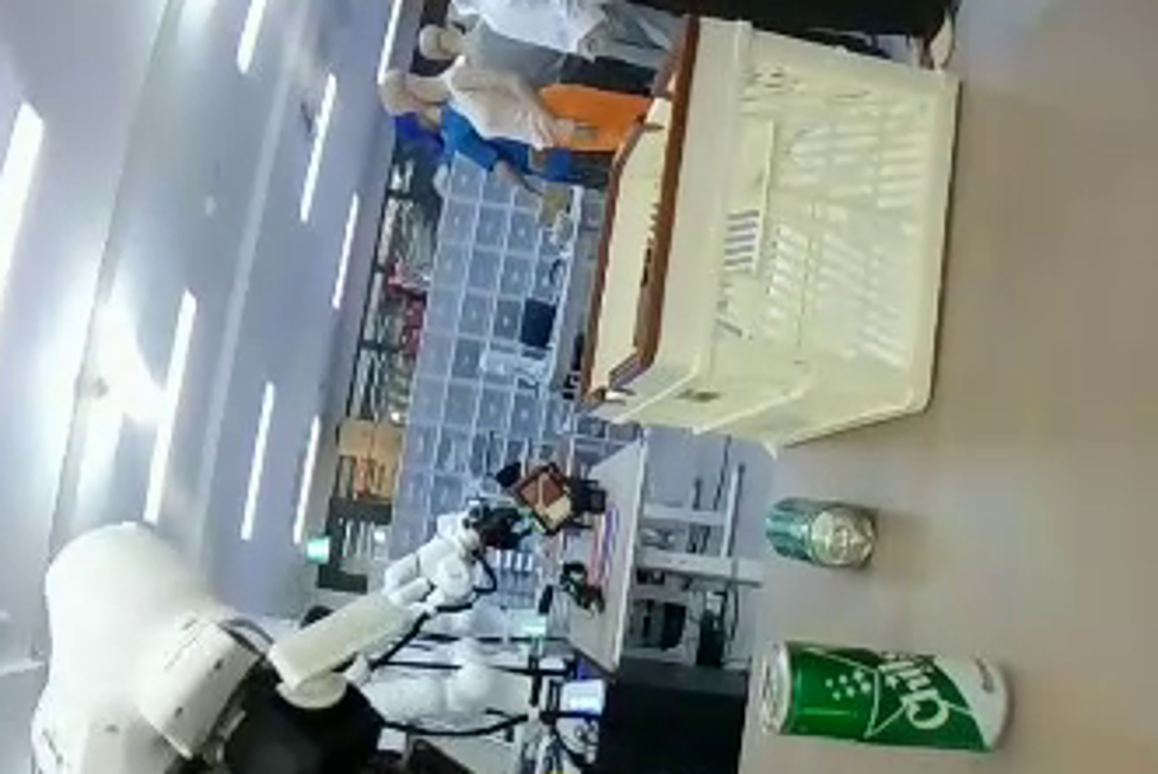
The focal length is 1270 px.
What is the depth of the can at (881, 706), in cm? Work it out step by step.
Real span: about 4.9 cm
Opposite edges: (878, 745), (886, 654)
Span in the image = sqrt((886 - 878)^2 + (745 - 654)^2) = 91 px
Distance = focal length * real span / span in the image = 1270 * 4.9 / 91 = 68.4 cm
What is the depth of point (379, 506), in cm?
575.0
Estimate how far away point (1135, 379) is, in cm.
59.7
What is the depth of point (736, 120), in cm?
83.2
